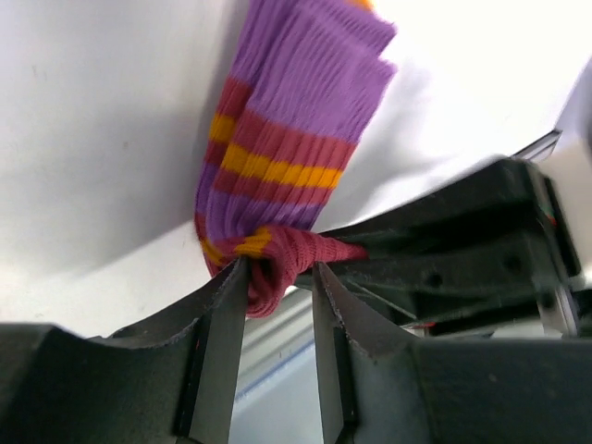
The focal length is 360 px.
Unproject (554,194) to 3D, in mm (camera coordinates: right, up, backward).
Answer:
(112, 13, -155)

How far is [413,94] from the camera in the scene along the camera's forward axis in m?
0.246

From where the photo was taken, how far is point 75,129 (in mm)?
120

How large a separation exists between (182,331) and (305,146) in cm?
11.2

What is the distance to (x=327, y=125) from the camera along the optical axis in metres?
0.168

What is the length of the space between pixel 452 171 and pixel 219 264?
0.286 m

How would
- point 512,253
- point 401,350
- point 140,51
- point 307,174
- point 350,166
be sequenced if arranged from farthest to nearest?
point 350,166
point 307,174
point 512,253
point 140,51
point 401,350

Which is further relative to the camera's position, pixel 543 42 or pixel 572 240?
pixel 543 42

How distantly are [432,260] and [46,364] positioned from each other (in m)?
0.155

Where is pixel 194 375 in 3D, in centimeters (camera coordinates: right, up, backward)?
(-2.0, -3.1, -7.4)

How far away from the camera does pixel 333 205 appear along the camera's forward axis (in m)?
0.248

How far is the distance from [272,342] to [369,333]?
216 mm

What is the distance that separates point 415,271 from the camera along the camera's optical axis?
0.166 metres

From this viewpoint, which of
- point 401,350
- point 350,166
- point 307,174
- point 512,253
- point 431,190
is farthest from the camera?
point 431,190

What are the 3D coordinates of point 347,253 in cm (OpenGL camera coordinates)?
(2.7, -1.5, -18.5)

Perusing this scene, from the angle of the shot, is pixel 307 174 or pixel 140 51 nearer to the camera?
pixel 140 51

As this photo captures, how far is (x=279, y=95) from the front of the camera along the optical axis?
0.474 feet

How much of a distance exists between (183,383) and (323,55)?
0.131 meters

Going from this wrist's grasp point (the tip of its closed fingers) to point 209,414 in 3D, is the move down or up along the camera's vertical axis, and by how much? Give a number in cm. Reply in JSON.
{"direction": "down", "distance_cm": 2.8}

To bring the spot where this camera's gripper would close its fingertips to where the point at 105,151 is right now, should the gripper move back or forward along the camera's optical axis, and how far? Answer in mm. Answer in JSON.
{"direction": "back", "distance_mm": 20}

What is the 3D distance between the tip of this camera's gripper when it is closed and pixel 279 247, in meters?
0.017

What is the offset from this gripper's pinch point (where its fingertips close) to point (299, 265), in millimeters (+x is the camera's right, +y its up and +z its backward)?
(8, -2, -23)

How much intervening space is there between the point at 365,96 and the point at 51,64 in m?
0.128

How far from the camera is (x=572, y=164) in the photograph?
0.150 m

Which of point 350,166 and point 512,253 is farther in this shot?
point 350,166

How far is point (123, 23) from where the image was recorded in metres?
0.114

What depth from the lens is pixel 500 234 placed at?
0.159m
